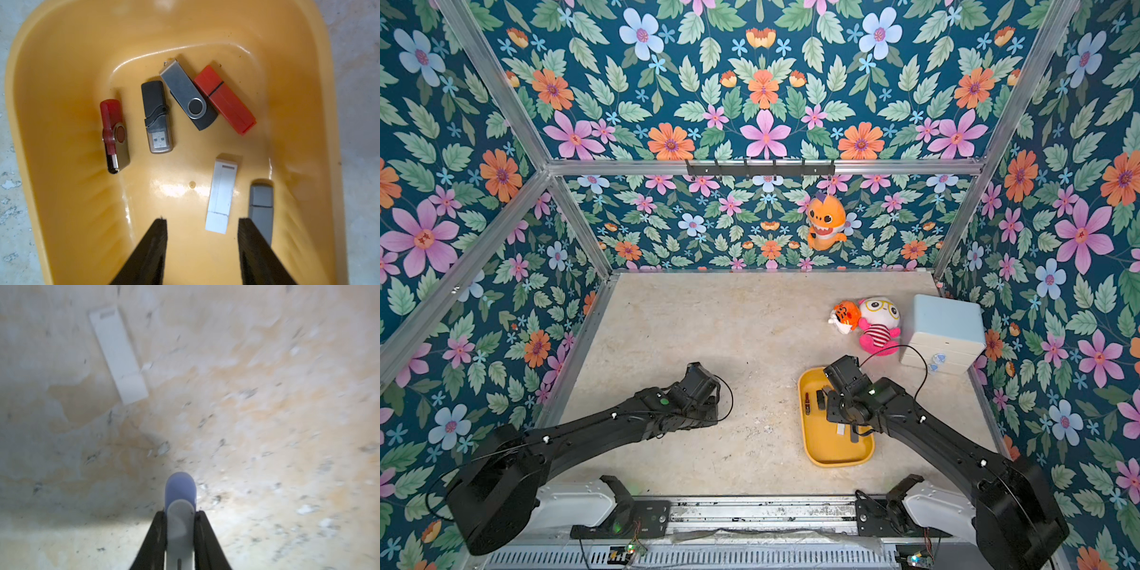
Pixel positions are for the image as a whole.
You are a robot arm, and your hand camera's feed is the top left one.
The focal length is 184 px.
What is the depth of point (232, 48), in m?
0.139
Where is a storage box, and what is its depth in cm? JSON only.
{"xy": [62, 92], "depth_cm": 12.0}
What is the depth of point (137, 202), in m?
0.163
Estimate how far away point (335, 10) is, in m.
0.132
